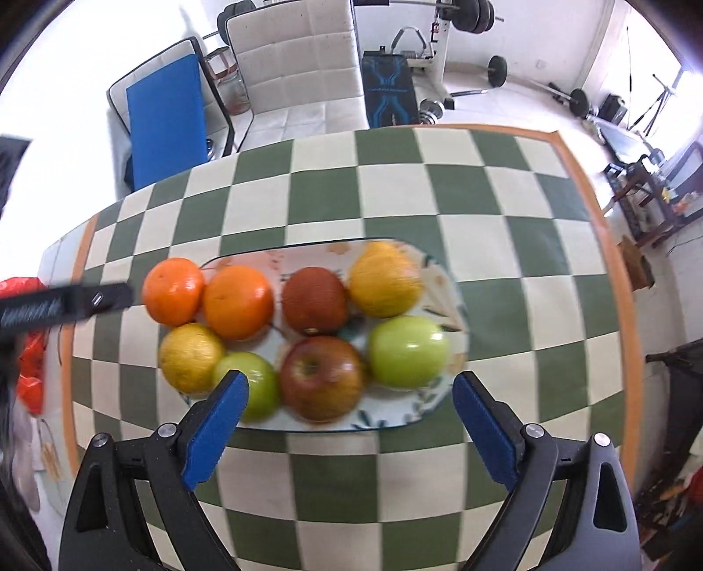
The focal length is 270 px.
Q: For a robot that picked up the oval plate near (405, 407), which way would it carry it to reach the orange near (175, 290), left or right in the frame?
1: right 2: left
A: 2
Q: hey, quick one: if someone slid the blue board near (167, 119) over to the yellow citrus, would it be getting closer to the camera or farther from it?
1: farther 2: closer
A: 2
Q: Which way, closer to the camera or farther from it, must the blue board near (167, 119) be carried to arrive at the oval plate near (405, 407)?
1: farther 2: closer
A: 2
Q: The blue board near (167, 119) is the target. Which way does the dark red fruit near (314, 299) have to move in the image to reach it, right or left?
1: left 2: right
A: 1
Q: Which way must the orange near (175, 290) move to reach the red apple near (323, 378), left or right?
1: left 2: right
A: 2
Q: From the viewpoint of the camera, is the oval plate near (405, 407) to the right or left of the green apple near (257, 387)?
1: left 2: right
A: 2
